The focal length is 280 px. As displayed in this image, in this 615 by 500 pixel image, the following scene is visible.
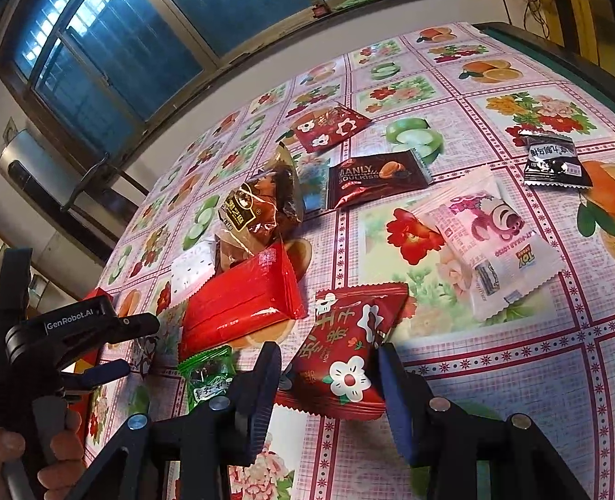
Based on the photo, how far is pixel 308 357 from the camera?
110 mm

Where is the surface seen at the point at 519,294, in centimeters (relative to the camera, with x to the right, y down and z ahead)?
(8.9, 1.7, 9.3)

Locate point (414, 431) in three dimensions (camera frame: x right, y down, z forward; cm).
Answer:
(2.8, 4.8, 6.0)

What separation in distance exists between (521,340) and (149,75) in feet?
6.350

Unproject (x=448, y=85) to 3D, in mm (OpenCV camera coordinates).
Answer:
(151, -189, 249)

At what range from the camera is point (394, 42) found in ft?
1.398

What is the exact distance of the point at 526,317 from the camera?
0.309 ft

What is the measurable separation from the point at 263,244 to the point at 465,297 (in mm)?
138

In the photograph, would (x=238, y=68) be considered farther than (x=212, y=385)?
Yes

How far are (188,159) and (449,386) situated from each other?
0.674 metres

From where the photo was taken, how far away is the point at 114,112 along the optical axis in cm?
142.2

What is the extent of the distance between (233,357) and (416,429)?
0.135 m

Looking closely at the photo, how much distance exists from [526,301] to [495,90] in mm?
230

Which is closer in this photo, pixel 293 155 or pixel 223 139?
pixel 293 155

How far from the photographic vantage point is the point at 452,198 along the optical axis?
5.16 inches

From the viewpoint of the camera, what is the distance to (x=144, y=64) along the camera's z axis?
121.9cm

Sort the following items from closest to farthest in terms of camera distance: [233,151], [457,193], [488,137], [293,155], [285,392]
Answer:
[285,392] → [457,193] → [488,137] → [293,155] → [233,151]

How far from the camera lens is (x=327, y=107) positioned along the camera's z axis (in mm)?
354

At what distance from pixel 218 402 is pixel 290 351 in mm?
79

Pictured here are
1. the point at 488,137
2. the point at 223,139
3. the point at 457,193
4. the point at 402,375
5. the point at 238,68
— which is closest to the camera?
the point at 402,375

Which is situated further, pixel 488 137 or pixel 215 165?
pixel 215 165

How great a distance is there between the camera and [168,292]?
270mm

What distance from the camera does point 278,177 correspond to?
0.202 metres
